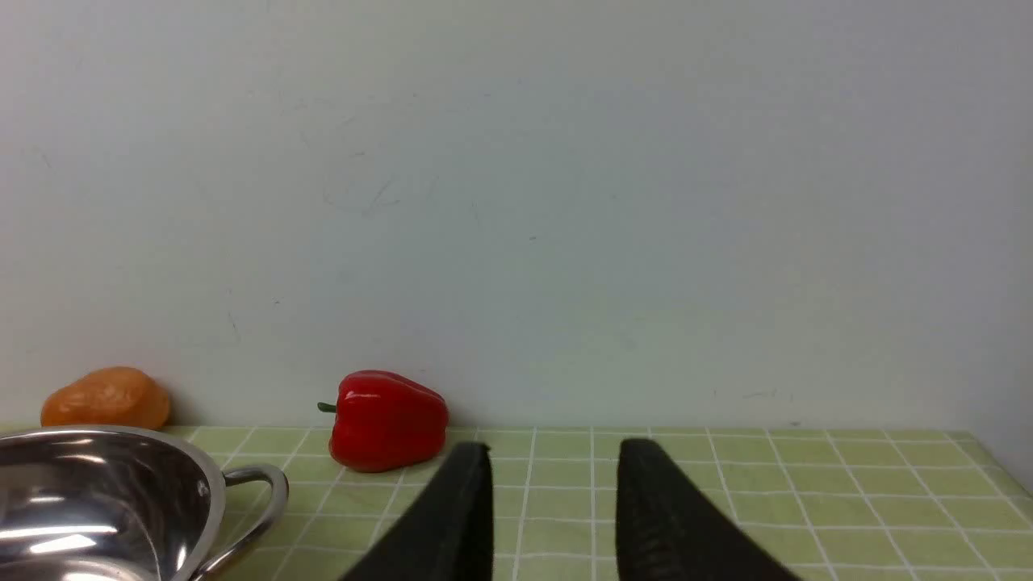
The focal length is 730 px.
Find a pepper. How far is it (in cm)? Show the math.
Pixel: (392, 414)
Edge pixels: (333, 430), (445, 402)
Size in pixels = √((445 - 333)² + (430 - 402)²) = 115 px
True size ≈ 8.8 cm
Depth = focal length × true size / size in pixels = 730 × 8.8 / 115 = 55.9 cm
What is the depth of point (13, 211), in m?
0.590
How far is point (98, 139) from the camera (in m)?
0.565
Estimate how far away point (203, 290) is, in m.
0.607
